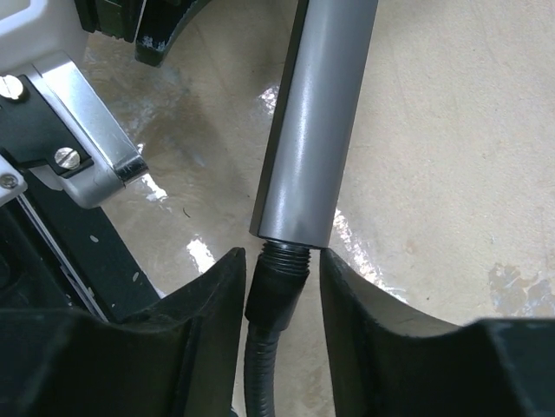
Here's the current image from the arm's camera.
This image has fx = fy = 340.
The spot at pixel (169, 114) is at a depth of 192 millimeters.
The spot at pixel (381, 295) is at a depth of 92 millimeters.
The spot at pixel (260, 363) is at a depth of 140 millimeters.
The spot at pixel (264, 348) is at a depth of 139 millimeters.
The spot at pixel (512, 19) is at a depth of 206 millimeters.
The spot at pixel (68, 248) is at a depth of 205 millimeters.
